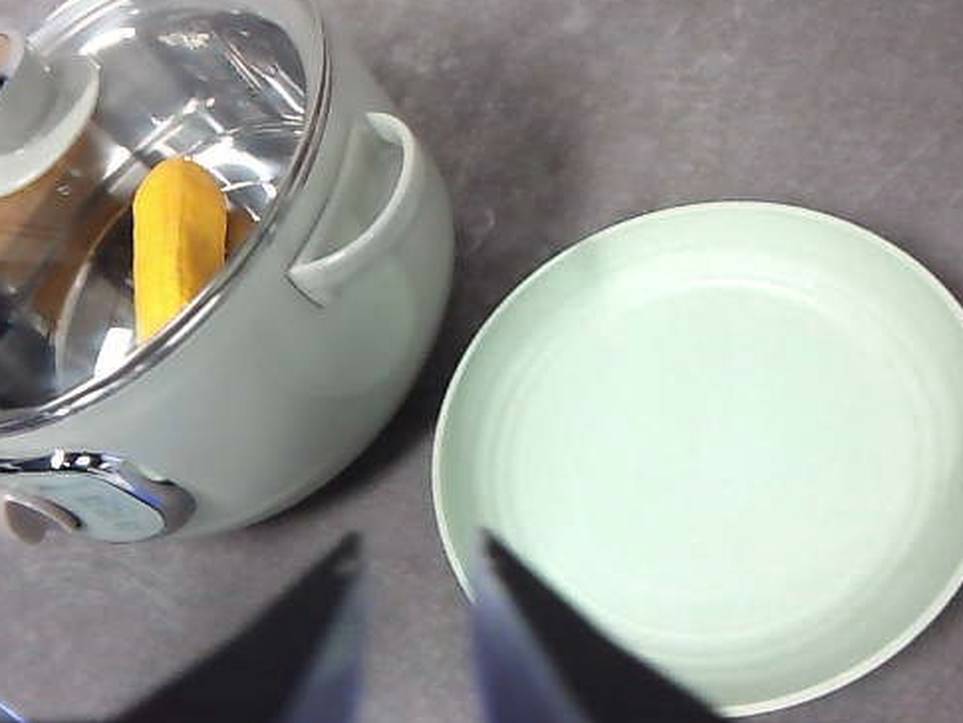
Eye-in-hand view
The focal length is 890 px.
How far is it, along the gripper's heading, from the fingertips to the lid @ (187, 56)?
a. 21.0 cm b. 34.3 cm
b
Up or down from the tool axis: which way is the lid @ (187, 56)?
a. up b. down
a
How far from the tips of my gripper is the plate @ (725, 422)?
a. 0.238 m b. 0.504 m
a
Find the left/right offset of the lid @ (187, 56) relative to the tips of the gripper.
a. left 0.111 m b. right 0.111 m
a
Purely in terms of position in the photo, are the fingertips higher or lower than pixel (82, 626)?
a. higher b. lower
a
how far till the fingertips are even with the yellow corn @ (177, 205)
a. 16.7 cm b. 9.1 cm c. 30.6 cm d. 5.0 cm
c
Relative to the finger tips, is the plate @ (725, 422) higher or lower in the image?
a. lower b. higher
b
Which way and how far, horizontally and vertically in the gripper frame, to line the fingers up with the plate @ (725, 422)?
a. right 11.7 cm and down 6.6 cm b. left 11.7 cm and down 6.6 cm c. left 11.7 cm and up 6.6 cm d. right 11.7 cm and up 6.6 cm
a
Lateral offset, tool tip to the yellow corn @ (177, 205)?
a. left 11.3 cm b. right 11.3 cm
a
